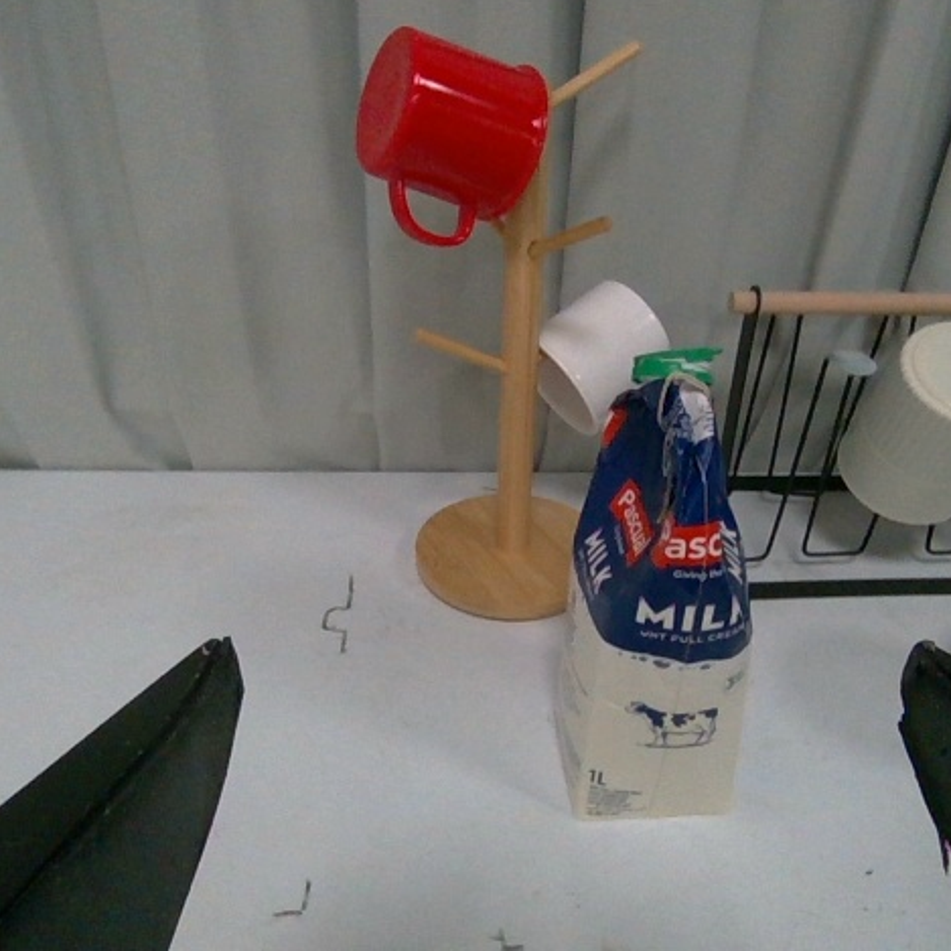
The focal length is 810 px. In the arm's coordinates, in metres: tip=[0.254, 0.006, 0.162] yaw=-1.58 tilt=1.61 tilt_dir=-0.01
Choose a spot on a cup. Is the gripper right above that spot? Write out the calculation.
Cup: at (453, 120)
Spot straight below the gripper: below the image
Error right in the image: about -0.024 m
Error up in the image: about 0.312 m
Image right, in the arm's axes = (cos(yaw), sin(yaw)) = (cos(-1.58), sin(-1.58)) = (-0.009, -1.000)
Image up, in the arm's axes = (-sin(yaw), cos(yaw)) = (1.000, -0.009)
Move = error right * image right + error up * image up = -0.024 * (-0.009, -1.000) + 0.312 * (1.000, -0.009) = (0.312, 0.021) m
New position = tip + move = (0.254, 0.006) + (0.312, 0.021) = (0.566, 0.027) m
Length of the move = sqrt(0.312^2 + 0.021^2) = 0.313 m
Lined up (within 0.02 m)? 0.313 >= 0.02, so no
